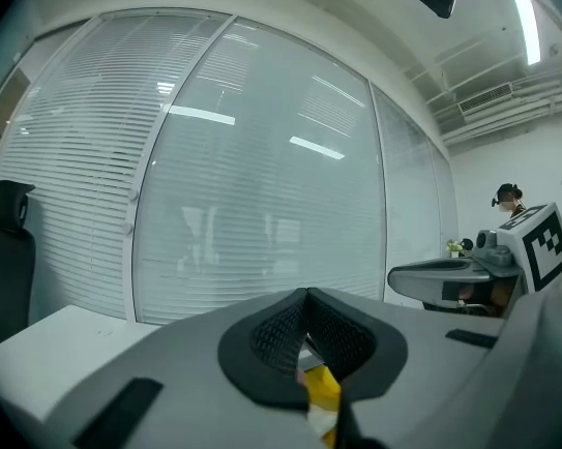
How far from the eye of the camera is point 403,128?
959mm

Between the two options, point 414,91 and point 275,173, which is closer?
point 275,173

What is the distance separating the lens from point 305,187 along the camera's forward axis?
585 mm

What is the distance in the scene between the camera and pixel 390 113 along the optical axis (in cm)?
90.0

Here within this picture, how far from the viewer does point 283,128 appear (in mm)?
561

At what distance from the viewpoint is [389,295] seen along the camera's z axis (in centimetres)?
73.8

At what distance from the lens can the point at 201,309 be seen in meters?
0.438

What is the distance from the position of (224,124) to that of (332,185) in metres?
0.489

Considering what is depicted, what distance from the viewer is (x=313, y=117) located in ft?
2.018

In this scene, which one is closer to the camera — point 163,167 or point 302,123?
point 163,167

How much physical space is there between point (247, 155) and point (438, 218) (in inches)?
71.61

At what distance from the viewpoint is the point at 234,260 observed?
1.590ft

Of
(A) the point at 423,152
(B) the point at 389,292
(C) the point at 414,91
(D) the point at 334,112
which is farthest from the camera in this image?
(C) the point at 414,91

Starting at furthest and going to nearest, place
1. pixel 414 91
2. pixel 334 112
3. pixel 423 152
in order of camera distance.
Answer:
1. pixel 414 91
2. pixel 423 152
3. pixel 334 112

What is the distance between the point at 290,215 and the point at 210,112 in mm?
476

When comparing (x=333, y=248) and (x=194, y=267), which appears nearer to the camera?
(x=194, y=267)

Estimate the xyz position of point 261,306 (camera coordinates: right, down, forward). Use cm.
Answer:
(-1.2, 4.9, 8.9)

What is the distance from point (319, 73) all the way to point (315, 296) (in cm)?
108.4

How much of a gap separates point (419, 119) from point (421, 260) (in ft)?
5.433

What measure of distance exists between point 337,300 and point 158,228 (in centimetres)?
50.8

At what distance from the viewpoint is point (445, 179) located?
138.7 centimetres

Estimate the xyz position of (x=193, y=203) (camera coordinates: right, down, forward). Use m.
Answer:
(-0.268, -0.061, 0.448)

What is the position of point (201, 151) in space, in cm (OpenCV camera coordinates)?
(-26.4, -23.2, 45.7)
